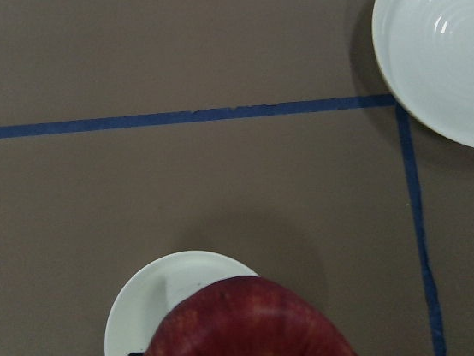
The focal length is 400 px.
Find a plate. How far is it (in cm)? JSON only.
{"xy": [180, 274], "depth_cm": 29.7}
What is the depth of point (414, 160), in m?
0.314
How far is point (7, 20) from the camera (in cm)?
33.9
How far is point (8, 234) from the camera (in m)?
0.317
